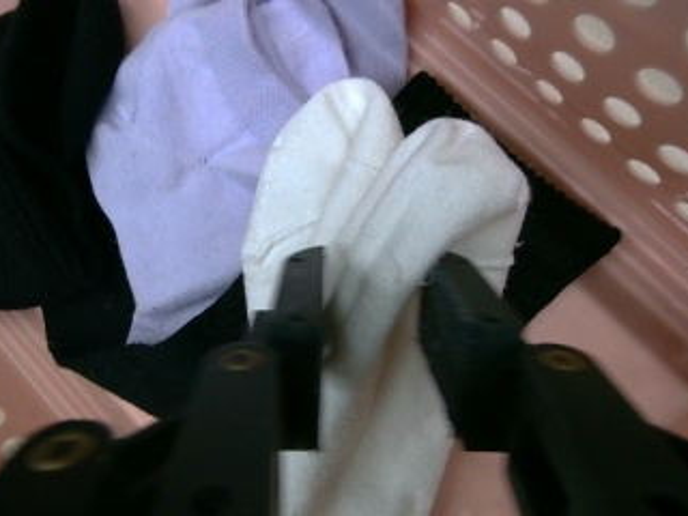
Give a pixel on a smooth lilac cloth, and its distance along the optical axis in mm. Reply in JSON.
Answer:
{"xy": [190, 138], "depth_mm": 142}

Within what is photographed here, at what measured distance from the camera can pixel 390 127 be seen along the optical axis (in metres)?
0.098

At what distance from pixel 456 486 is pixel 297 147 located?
113 millimetres

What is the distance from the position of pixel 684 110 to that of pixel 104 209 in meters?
0.154

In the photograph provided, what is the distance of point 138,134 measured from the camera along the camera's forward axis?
14.3 cm

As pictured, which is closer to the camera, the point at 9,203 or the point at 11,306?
the point at 9,203

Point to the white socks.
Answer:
(383, 203)

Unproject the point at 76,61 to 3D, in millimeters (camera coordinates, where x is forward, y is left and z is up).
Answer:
(142, 83, 61)

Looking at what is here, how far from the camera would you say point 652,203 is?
12.0 cm

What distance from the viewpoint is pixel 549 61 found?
0.105m

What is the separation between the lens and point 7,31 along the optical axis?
0.133 metres

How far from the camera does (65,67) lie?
0.141 m

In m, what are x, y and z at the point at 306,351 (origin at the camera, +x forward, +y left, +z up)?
(0.071, 0.006, -0.014)

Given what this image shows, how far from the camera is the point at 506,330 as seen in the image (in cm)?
7.2

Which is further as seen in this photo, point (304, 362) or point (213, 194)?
point (213, 194)

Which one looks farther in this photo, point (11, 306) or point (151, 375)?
point (11, 306)

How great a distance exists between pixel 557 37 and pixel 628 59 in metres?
0.016

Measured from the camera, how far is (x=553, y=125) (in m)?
0.127

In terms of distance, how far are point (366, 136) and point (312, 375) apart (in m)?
0.052
